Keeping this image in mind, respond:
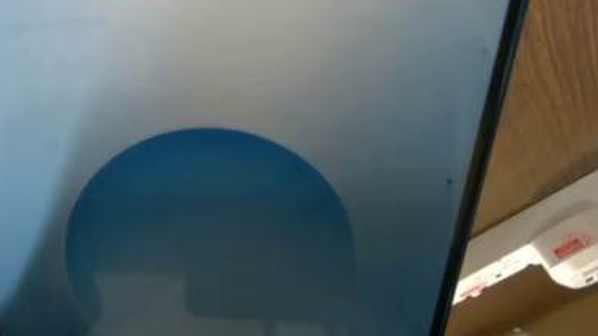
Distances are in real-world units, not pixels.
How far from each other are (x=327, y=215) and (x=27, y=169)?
0.138 ft

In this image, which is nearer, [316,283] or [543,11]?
[316,283]

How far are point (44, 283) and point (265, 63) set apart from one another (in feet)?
0.153

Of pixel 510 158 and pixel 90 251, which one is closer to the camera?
pixel 90 251

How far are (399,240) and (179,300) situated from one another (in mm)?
34

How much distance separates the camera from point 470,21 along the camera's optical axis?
0.216 feet

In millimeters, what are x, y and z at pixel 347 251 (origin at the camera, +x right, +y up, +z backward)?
(7, -12, -76)

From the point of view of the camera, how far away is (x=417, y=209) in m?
0.074

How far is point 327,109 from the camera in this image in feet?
0.221

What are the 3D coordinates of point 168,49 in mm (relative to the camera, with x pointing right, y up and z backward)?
(-16, 15, -62)

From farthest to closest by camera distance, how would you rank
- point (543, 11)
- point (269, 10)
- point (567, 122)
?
point (567, 122) > point (543, 11) > point (269, 10)

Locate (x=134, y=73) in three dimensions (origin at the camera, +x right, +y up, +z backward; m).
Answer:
(-0.021, 0.012, -0.063)

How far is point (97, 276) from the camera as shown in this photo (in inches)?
2.88

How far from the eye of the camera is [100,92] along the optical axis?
6.3 cm

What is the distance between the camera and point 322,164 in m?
0.070

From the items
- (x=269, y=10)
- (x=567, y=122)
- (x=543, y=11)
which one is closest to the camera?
(x=269, y=10)

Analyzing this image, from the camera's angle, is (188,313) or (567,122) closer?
(188,313)

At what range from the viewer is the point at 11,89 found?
0.204ft

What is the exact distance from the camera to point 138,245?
72mm

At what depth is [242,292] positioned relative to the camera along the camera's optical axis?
0.250 feet

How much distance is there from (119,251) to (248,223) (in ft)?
0.064
